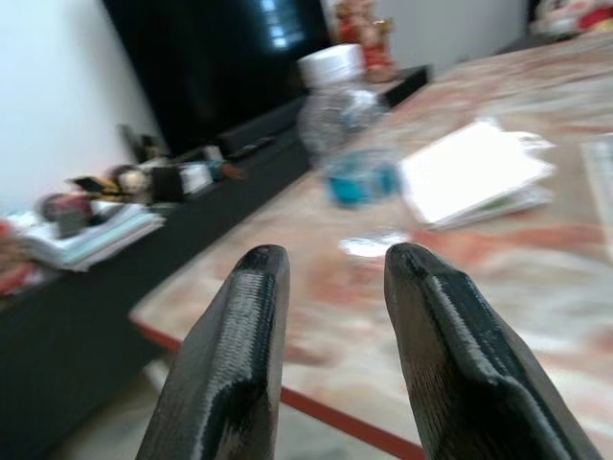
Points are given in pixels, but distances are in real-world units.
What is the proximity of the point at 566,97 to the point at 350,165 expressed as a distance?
0.432 m

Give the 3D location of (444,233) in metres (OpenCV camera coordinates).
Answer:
(0.101, 0.002, 0.289)

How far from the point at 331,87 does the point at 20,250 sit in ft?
3.485

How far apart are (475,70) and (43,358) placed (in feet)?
3.666

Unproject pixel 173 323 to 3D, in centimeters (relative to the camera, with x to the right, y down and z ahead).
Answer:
(-9.9, 6.8, 28.4)

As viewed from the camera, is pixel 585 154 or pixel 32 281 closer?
pixel 585 154

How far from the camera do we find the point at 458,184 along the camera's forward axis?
0.318 m

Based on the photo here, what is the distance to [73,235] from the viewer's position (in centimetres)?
88.5

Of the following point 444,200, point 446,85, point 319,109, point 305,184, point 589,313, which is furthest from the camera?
point 446,85

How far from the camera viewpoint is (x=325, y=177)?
0.254 metres

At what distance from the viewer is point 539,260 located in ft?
0.778

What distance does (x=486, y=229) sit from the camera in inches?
11.04

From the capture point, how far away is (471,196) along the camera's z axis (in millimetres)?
297

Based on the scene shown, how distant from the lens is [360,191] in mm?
247

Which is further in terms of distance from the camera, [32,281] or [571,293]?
[32,281]

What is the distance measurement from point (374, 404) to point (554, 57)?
83.2 centimetres

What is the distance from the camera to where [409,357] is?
0.271 ft

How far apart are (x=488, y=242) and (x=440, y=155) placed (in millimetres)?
128

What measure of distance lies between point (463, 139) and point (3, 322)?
3.013 ft

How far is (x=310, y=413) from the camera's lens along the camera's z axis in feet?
0.640

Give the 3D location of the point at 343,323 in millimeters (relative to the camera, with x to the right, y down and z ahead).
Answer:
(20, 56, 232)

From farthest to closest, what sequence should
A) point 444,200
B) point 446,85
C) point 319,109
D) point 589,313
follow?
point 446,85, point 444,200, point 319,109, point 589,313

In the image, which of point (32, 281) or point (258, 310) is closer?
point (258, 310)
